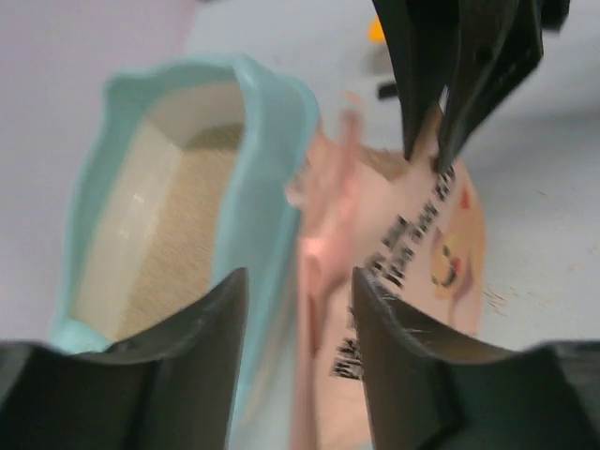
[request] Which is closer to where the photo was taken from, the surface at (27, 331) or the litter box wall at (268, 142)?
[reply] In the depth comparison of the surface at (27, 331) and the litter box wall at (268, 142), the closer one is the litter box wall at (268, 142).
[request] Which is closer to where the photo was taken from, the surface at (208, 352) or the surface at (283, 60)?
[reply] In the depth comparison of the surface at (208, 352) and the surface at (283, 60), the closer one is the surface at (208, 352).
[request] Which is closer to where the photo was taken from, the surface at (32, 205) or the surface at (277, 244)?
[reply] In the depth comparison of the surface at (32, 205) and the surface at (277, 244), the closer one is the surface at (277, 244).
